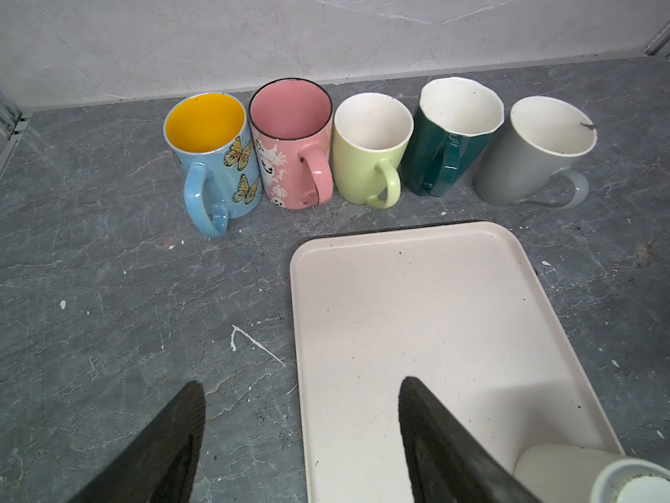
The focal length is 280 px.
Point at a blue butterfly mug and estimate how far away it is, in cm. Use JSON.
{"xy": [205, 128], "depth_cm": 32.3}
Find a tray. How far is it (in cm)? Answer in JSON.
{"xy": [429, 302], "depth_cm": 31.0}
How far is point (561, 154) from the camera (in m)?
0.271
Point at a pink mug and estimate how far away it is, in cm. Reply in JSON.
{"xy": [289, 105], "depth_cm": 32.0}
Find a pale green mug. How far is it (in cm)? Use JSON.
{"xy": [373, 119], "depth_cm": 33.0}
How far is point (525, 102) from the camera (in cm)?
30.7
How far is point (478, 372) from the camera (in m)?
0.277
